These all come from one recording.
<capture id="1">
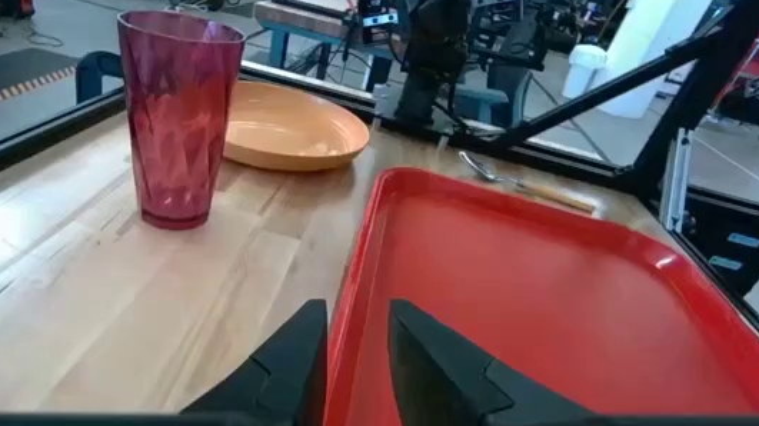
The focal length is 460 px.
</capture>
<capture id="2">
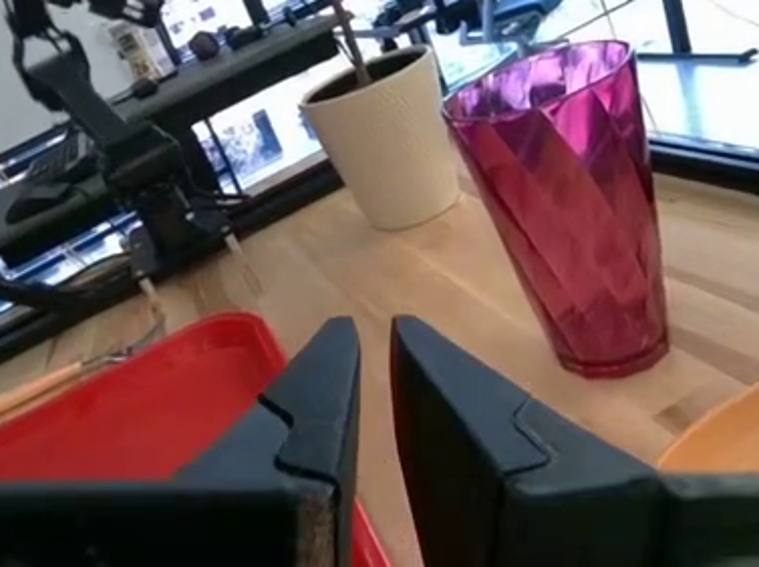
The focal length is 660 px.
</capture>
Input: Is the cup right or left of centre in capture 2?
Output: Right
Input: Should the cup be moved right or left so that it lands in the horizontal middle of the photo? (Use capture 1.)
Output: Right
